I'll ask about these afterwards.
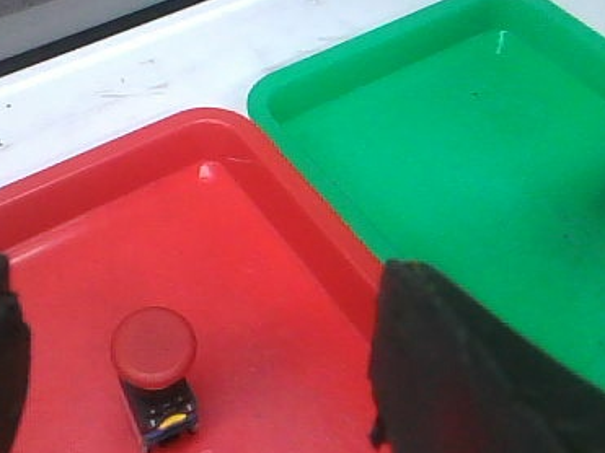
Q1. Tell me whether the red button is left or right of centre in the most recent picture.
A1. Left

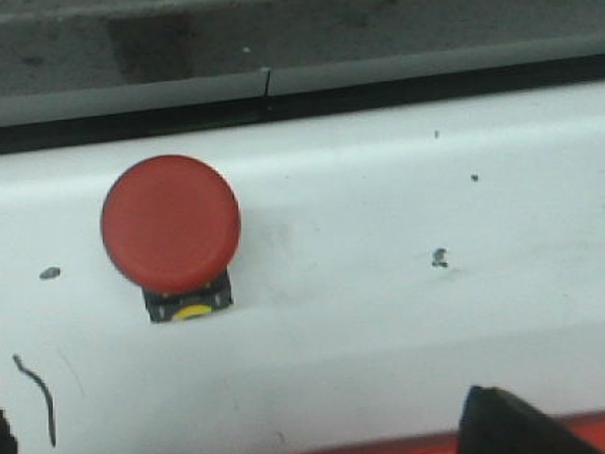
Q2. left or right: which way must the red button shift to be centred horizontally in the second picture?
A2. Right

